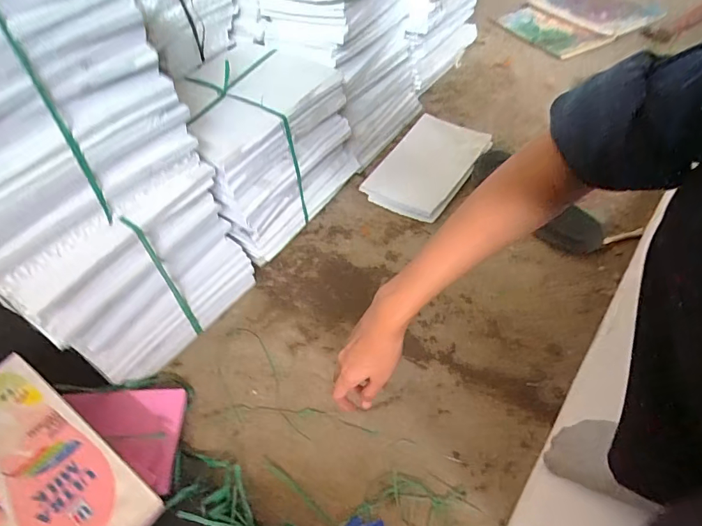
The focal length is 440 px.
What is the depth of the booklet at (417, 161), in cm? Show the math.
Edges: (457, 124), (391, 211)
Actual size ≈ 21.8 cm
Size in the image = √((457 - 391)² + (211 - 124)²) = 109 px
Distance = focal length · actual size / size in the image = 440 · 21.8 / 109 = 88.0 cm
